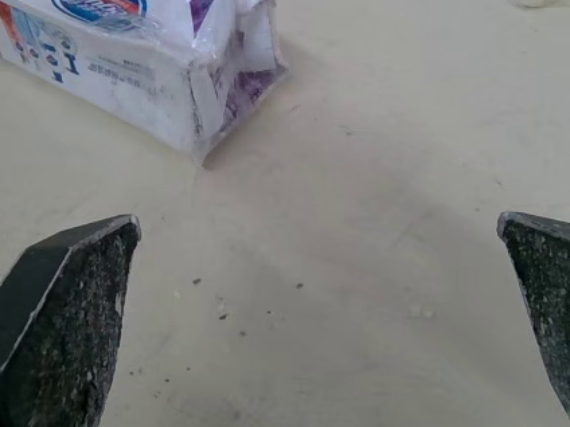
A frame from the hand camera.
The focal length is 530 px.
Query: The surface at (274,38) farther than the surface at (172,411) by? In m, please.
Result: 0.066
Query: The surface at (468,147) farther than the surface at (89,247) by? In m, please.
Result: 0.120
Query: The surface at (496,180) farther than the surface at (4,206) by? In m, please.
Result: 0.025
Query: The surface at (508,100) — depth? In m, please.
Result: 0.221
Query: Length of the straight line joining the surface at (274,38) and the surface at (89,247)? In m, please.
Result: 0.136
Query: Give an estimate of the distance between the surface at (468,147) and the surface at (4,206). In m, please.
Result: 0.163
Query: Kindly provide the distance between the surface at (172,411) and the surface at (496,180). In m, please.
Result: 0.133
